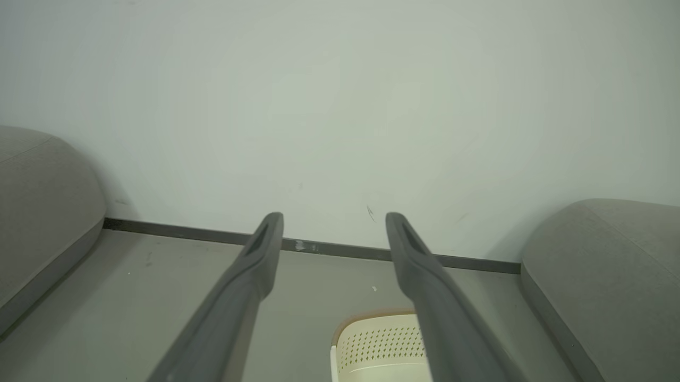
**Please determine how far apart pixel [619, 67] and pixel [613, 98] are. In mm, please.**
roughly 66 millimetres

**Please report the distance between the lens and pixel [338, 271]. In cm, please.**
Roughly 72.5 centimetres.

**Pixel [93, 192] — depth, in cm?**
It's about 63.0 centimetres away.

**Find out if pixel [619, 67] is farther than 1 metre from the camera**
no

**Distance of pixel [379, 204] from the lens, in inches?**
I'd say 27.5 inches.

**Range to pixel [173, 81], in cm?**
Approximately 55.3 centimetres.

